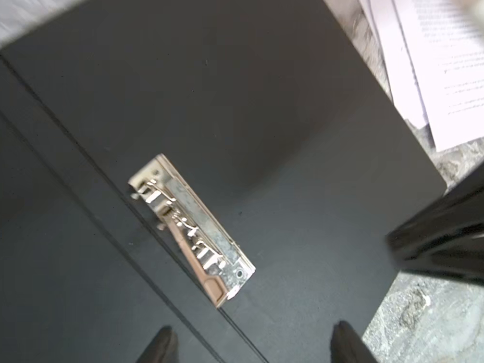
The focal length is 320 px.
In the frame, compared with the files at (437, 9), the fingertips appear lower.
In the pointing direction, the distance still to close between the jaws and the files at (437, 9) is 335 millimeters.
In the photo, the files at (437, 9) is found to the right of the gripper.
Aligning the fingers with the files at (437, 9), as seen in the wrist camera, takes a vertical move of 64 millimeters up.
